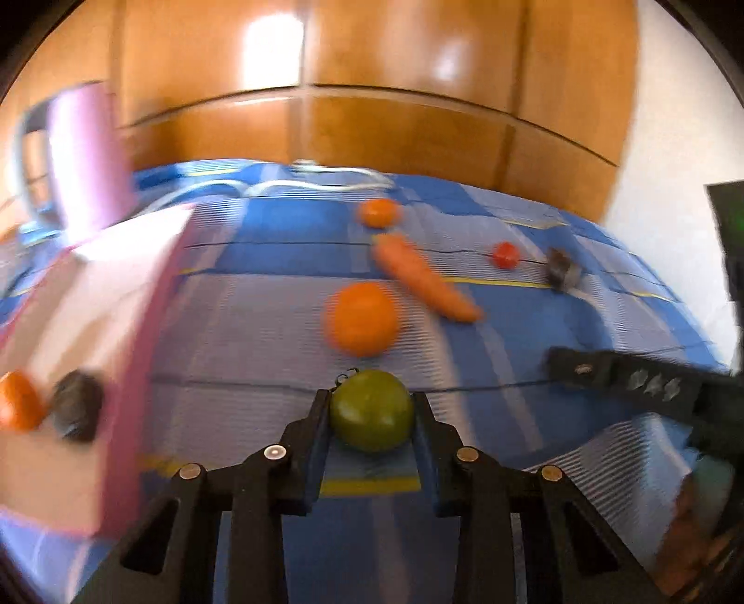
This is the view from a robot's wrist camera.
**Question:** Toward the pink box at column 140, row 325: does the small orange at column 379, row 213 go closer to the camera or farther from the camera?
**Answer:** Closer.

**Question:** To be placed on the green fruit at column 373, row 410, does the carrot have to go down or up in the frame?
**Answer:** Down.

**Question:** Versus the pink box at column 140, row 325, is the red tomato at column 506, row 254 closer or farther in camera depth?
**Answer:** Farther.

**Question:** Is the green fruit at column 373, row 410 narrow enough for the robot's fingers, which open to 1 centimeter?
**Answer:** Nope.

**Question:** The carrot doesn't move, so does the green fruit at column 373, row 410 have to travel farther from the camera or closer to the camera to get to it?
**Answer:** Farther.

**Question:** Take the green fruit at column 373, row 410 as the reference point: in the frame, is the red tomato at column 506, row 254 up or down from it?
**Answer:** Up.

